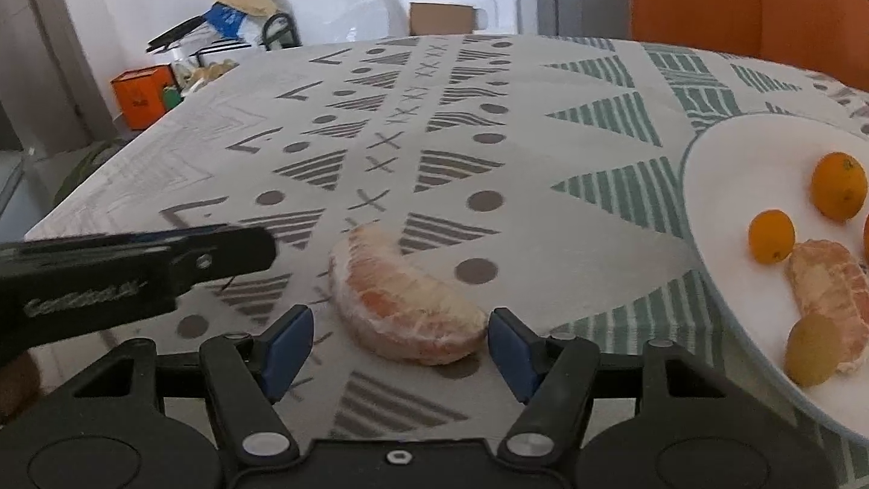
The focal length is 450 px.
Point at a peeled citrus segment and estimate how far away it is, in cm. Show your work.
Location: (405, 303)
Opposite edges: (369, 350), (426, 272)
Size in pixels = √((426 - 369)² + (350 - 272)²) = 97 px
Actual size ≈ 3.8 cm
Distance from the camera = focal length × actual size / size in pixels = 450 × 3.8 / 97 = 17.6 cm
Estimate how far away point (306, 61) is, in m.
0.46
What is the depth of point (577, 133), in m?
0.26
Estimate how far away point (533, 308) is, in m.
0.17
